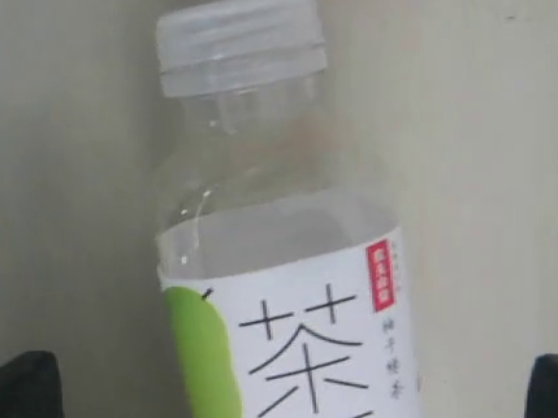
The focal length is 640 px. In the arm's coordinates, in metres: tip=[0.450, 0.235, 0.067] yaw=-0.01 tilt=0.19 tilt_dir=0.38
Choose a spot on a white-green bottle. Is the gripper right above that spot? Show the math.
White-green bottle: pixel (285, 279)
Spot straight below the gripper: (269, 330)
Gap right in the picture ≈ 0.003 m
Gap up in the picture ≈ 0.011 m
Picture right, in the arm's axes = (cos(yaw), sin(yaw)) = (cos(-0.01), sin(-0.01)) = (1.000, -0.010)
Picture up, in the arm's axes = (-sin(yaw), cos(yaw)) = (0.010, 1.000)
Move = gap right × picture right + gap up × picture up = 0.003 × (1.000, -0.010) + 0.011 × (0.010, 1.000) = (0.003, 0.011) m
Target = tip + move = (0.450, 0.235) + (0.003, 0.011) = (0.453, 0.246) m
Distance to move = √(0.003² + 0.011²) = 0.011 m
Lined up (within 0.02 m)? 0.011 < 0.02, so yes
